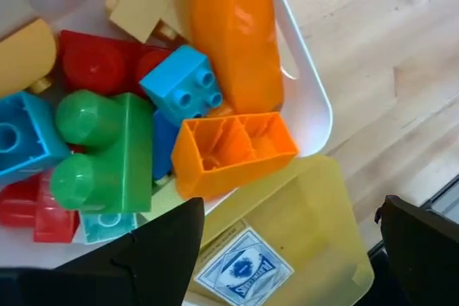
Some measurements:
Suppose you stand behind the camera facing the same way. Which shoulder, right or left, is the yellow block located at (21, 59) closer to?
left
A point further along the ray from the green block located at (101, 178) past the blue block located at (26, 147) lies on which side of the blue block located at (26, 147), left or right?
left
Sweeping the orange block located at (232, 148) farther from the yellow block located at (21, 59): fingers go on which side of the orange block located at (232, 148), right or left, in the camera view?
left
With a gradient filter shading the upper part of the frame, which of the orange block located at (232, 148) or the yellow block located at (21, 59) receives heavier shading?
the yellow block
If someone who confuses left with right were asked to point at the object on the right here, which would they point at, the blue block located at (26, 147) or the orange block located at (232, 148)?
the blue block
